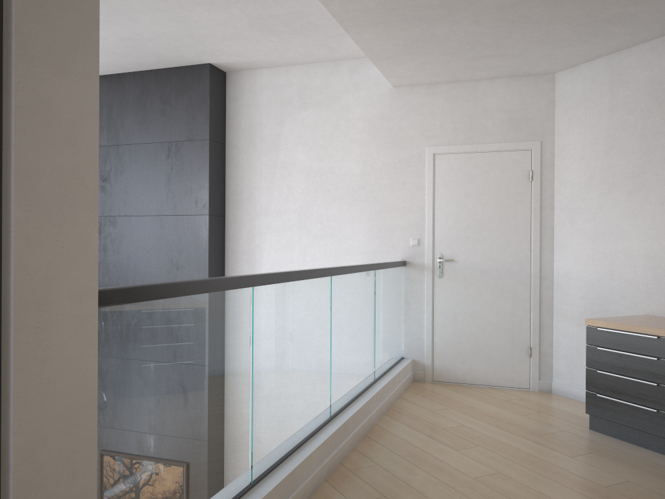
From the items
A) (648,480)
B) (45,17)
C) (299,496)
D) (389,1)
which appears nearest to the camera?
(45,17)

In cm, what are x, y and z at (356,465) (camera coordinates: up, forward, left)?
(-121, 321, -13)

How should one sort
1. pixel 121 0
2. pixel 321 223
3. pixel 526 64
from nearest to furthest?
1. pixel 121 0
2. pixel 526 64
3. pixel 321 223

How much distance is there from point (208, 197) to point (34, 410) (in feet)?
14.6

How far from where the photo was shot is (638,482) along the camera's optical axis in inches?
118

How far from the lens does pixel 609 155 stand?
4389mm

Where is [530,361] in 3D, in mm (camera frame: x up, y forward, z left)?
(-961, 4938, -1696)

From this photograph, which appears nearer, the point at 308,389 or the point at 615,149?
the point at 308,389

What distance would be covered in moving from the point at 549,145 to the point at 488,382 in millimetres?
2108

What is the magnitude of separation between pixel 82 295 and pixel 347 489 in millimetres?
1979

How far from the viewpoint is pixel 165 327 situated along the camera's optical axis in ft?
6.10

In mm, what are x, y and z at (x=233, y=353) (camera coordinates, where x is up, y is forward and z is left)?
(-413, 2284, 393)

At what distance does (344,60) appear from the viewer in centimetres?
548

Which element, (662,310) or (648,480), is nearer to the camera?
(648,480)

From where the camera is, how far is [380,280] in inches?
177

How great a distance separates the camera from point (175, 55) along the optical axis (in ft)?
17.7

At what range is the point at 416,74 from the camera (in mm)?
4923

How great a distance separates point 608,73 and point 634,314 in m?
1.83

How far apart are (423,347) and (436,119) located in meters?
2.07

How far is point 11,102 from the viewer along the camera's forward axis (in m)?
1.20

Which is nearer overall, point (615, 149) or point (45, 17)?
point (45, 17)

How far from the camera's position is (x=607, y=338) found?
371 centimetres

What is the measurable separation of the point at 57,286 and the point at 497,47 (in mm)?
3799
